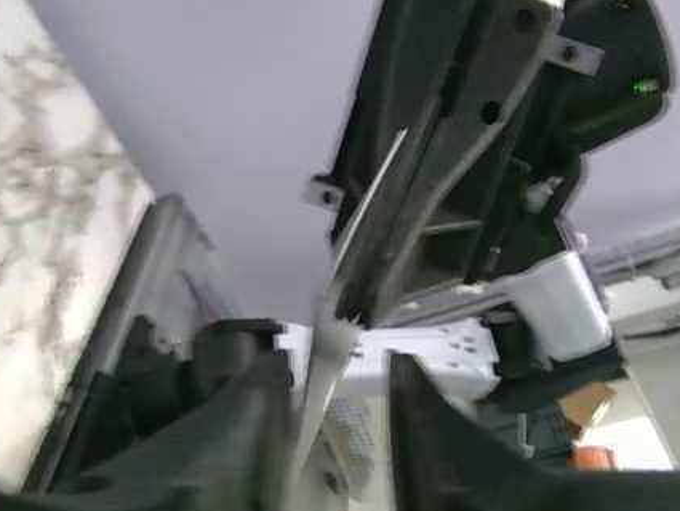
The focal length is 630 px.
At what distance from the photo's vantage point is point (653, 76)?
0.273 metres

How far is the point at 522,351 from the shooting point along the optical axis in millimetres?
512

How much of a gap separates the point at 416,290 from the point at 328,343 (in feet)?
0.162

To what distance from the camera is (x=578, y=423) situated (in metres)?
2.673

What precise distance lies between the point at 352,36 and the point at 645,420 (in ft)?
8.455

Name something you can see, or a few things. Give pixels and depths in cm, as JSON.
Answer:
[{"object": "card", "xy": [325, 375], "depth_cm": 18.1}]

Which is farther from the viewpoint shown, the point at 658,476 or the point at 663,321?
the point at 663,321

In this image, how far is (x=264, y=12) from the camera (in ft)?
2.177

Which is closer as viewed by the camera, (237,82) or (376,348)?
(376,348)

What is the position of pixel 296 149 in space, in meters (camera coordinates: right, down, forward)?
(-0.051, -0.125, 0.758)

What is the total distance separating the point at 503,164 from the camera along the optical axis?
8.88 inches

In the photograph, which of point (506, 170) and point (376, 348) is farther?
point (376, 348)

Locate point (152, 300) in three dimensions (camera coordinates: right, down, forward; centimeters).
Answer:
(-19.4, 4.7, 65.8)

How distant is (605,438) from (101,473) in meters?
2.979

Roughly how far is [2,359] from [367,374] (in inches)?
10.44

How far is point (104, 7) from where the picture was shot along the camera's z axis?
654mm

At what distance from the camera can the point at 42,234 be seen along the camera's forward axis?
53.1 cm

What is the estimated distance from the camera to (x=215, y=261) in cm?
83.7
